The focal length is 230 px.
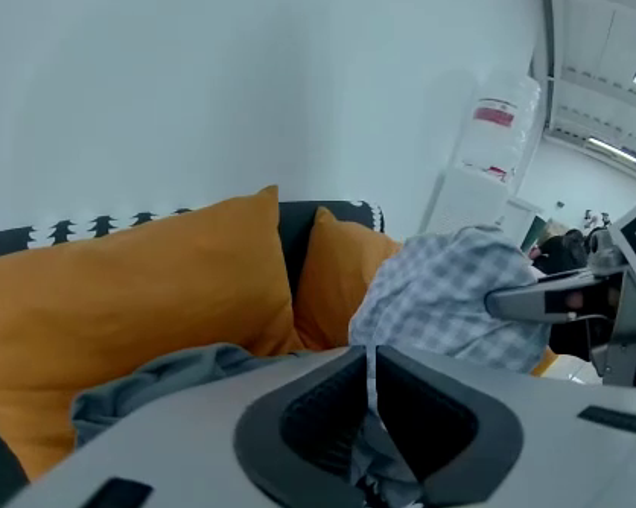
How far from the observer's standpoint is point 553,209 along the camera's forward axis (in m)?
3.344

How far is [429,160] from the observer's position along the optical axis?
773 millimetres

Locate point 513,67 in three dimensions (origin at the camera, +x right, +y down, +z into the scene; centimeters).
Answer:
(121.5, -122.9, 86.7)

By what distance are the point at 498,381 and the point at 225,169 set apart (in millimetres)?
448

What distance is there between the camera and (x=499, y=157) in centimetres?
70.7

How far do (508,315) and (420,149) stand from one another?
728mm

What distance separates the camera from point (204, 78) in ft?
0.957

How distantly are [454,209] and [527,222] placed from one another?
1.069 m

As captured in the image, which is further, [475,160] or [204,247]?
[475,160]

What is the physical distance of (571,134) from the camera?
8.821 feet

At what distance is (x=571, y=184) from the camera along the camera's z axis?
2.936 meters

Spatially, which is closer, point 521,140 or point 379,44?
point 379,44

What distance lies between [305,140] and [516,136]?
87.0cm

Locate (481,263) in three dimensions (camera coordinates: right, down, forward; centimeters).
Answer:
(15.0, 1.2, 17.8)

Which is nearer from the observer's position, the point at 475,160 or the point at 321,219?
the point at 321,219

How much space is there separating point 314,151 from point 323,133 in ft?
0.150

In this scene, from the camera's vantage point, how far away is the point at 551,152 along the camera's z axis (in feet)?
10.268

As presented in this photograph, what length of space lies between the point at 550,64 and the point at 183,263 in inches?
155.85

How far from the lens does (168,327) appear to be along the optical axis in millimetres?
232

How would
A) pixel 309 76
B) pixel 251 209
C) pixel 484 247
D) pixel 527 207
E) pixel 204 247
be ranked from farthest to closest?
pixel 527 207
pixel 309 76
pixel 251 209
pixel 204 247
pixel 484 247

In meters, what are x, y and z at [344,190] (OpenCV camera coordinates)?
(0.068, -0.169, 0.596)

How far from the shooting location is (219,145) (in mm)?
365

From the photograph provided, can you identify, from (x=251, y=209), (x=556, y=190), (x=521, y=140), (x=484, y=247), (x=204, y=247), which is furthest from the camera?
(x=556, y=190)
